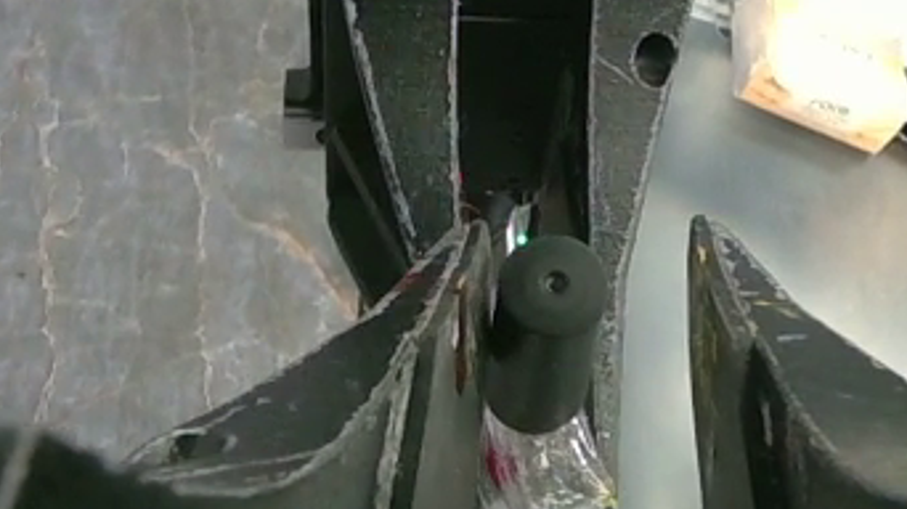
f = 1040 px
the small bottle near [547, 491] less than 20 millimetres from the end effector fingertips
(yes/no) No
